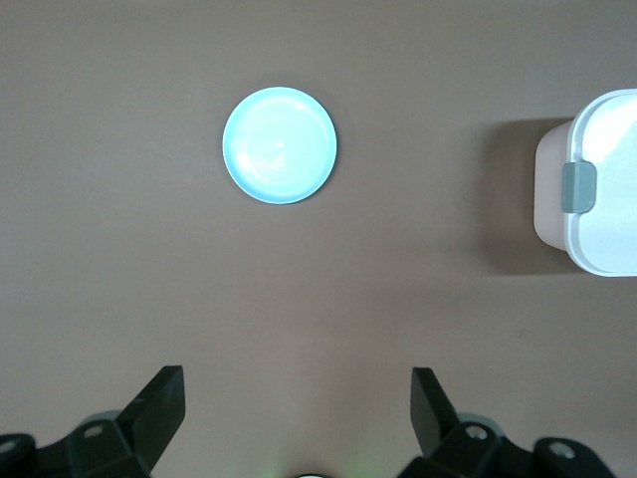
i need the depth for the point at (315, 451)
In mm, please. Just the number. 713
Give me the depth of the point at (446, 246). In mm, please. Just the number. 658
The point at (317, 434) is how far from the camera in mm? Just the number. 708
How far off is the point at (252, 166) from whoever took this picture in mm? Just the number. 638
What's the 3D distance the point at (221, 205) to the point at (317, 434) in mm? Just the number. 450
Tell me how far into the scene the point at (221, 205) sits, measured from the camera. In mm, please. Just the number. 656
